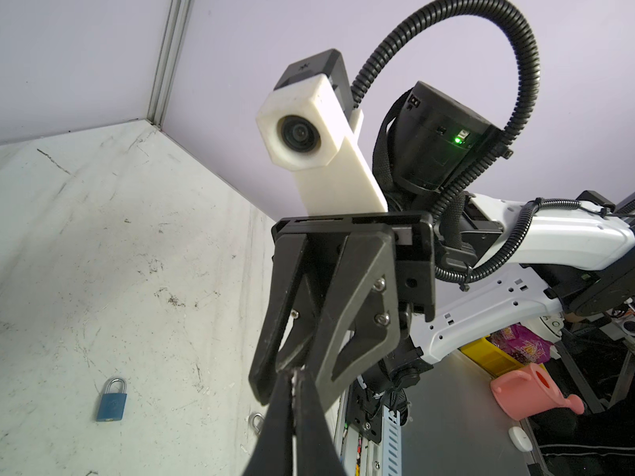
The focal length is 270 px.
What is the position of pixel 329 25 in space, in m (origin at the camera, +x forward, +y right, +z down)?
(0.557, 0.023, -0.416)

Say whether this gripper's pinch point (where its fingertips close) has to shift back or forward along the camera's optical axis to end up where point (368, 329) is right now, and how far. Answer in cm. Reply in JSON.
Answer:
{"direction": "forward", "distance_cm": 5.7}

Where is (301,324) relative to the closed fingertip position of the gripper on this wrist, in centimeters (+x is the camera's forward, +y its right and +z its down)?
(7.2, -0.3, 0.0)

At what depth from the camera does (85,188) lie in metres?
0.447

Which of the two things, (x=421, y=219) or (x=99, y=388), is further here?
(x=99, y=388)

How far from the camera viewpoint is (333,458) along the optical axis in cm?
6.1

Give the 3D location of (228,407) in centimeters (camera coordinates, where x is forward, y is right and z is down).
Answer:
(37.0, -12.5, 22.3)

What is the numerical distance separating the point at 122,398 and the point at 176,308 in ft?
0.440

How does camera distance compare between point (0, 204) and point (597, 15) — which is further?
point (597, 15)

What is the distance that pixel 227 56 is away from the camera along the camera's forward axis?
2.023 ft

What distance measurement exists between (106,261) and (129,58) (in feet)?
1.453

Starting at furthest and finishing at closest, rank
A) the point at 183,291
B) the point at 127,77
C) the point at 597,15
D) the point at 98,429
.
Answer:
the point at 127,77 > the point at 597,15 > the point at 183,291 > the point at 98,429

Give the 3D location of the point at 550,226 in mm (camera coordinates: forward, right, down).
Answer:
(279, 225, -10)

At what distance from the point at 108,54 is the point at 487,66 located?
757 mm

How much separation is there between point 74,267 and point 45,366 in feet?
0.432

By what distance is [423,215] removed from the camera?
5.98 inches

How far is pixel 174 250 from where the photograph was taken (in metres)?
0.477

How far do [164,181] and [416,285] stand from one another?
0.587 meters

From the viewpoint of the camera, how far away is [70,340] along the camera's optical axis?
0.308m

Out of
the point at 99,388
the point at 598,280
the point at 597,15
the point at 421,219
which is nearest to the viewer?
the point at 421,219

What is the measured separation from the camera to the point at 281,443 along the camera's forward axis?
2.51 inches

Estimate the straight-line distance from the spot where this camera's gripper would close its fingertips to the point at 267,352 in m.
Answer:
0.027

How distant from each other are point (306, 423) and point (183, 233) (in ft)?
1.699

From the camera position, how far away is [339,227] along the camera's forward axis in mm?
155

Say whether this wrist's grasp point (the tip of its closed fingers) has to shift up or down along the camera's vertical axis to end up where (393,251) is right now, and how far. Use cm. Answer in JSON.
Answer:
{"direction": "up", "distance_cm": 4.3}

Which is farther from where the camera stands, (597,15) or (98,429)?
(597,15)

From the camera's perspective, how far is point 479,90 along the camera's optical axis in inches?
22.43
